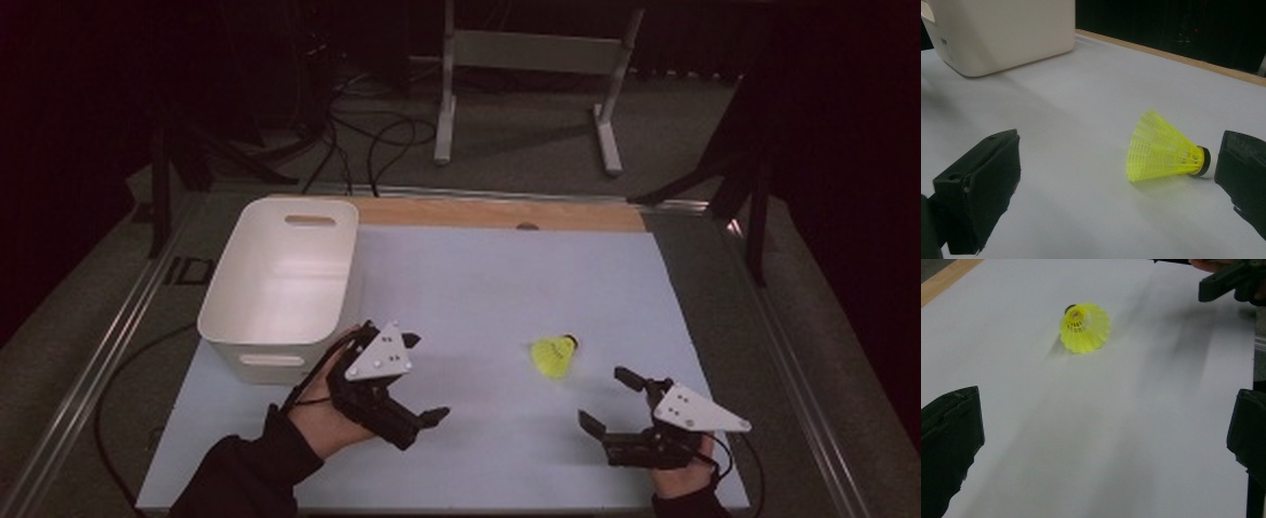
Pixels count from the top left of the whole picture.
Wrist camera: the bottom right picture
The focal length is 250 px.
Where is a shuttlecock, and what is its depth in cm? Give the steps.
Position in the image: (1085, 328)
Opposite edges: (1059, 328), (1110, 328)
Span in the image = 1110 - 1059 = 51 px
True span ≈ 6.5 cm
Depth = focal length · true span / span in the image = 250 · 6.5 / 51 = 31.9 cm
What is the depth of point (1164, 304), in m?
0.387
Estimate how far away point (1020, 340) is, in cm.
35.1
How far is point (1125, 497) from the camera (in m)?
0.218
